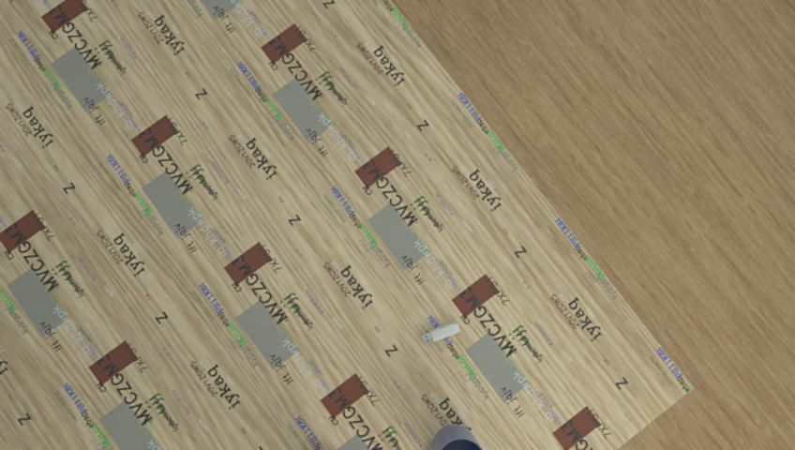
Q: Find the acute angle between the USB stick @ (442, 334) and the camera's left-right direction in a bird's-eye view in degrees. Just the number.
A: 20
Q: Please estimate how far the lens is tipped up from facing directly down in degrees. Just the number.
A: 6
